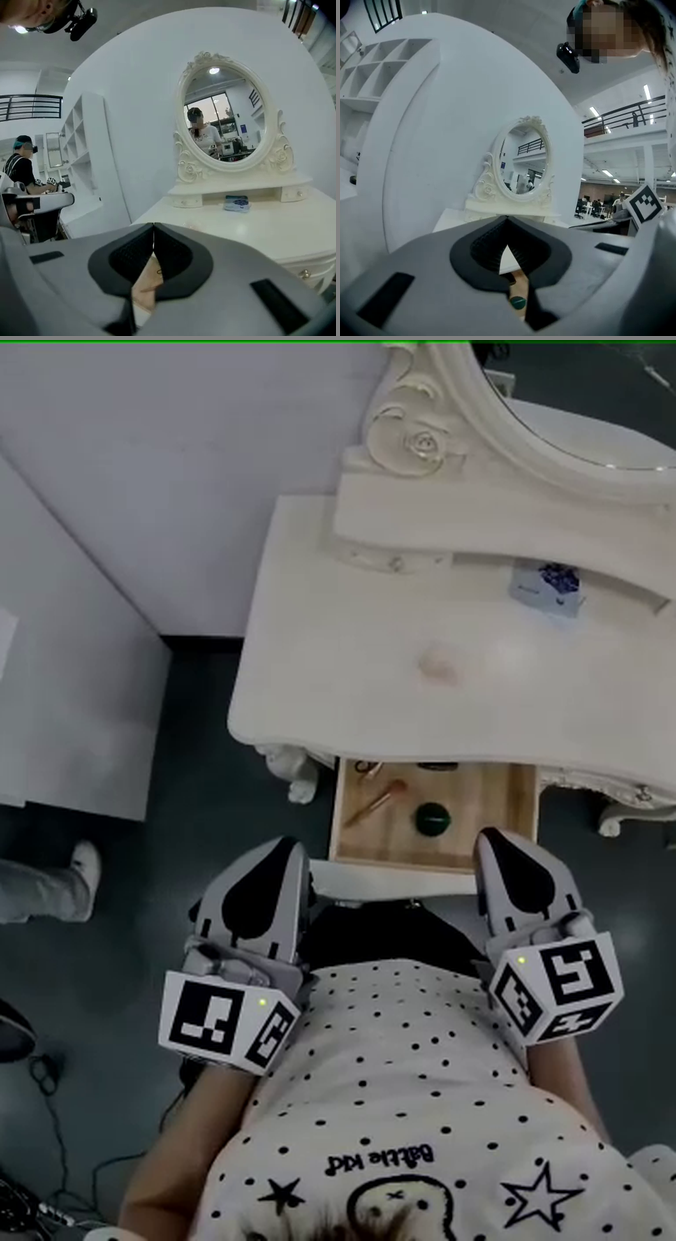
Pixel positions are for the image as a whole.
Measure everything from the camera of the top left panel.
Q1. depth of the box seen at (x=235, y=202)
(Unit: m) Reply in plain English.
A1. The distance between the lens and the box seen at (x=235, y=202) is 0.450 m.

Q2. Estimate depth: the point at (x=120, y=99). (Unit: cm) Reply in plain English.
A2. The point at (x=120, y=99) lies at roughly 79.5 cm from the camera.

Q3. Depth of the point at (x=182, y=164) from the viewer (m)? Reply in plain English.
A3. Seen from the camera, the point at (x=182, y=164) lies at a depth of 0.618 m.

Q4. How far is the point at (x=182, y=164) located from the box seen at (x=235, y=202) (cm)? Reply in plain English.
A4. The vector from the point at (x=182, y=164) to the box seen at (x=235, y=202) has a length of 35.0 cm.

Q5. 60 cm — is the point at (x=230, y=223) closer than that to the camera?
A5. Yes

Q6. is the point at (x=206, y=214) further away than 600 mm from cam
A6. No

